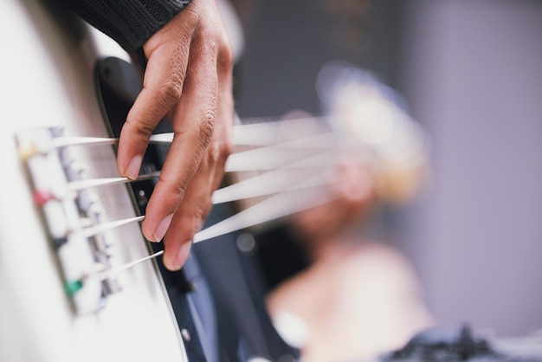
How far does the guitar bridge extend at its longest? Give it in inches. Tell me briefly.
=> Around 3.1 inches, longest side.
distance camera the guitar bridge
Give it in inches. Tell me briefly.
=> About 14.4 inches from the camera.
